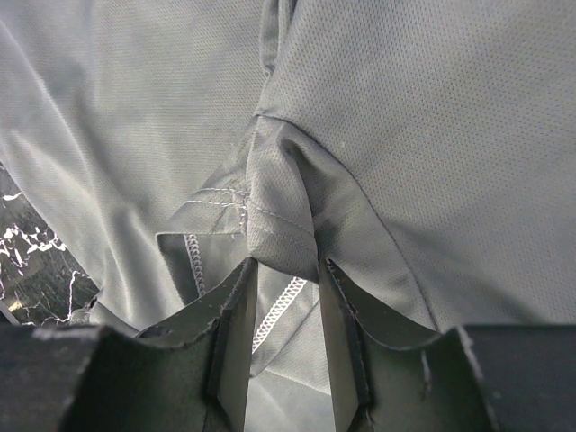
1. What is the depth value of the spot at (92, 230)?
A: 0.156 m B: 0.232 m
B
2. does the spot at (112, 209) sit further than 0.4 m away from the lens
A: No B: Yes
A
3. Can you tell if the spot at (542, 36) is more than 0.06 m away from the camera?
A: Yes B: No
A
